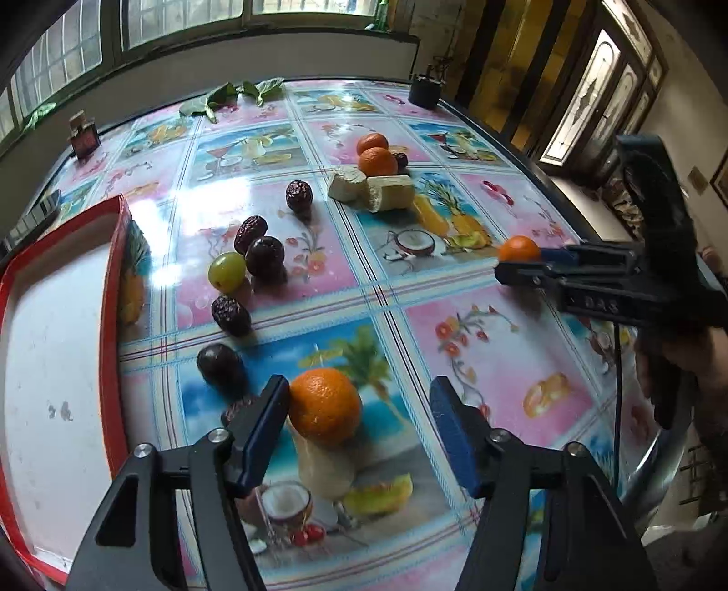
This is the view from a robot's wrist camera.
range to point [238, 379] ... 5 inches.
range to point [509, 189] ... 12 inches.
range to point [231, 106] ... 13 inches.
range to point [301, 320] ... 7 inches.
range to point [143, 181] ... 9 inches.
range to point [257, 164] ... 10 inches.
